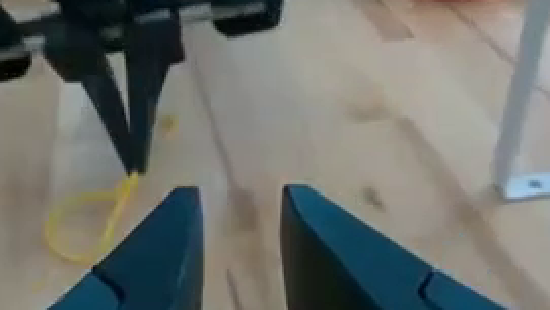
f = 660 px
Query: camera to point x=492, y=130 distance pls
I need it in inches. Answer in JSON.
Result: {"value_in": 16}
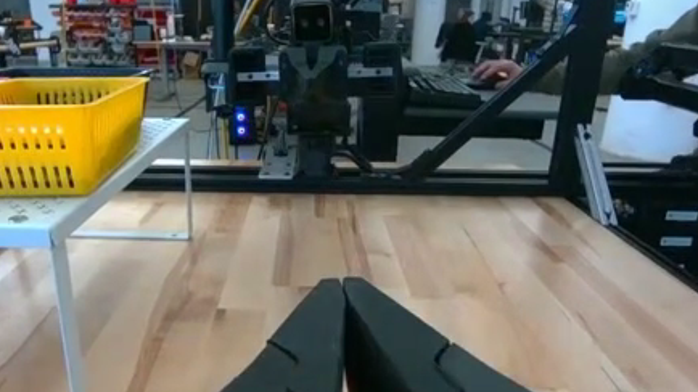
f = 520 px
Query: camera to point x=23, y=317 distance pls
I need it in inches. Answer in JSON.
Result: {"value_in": 16}
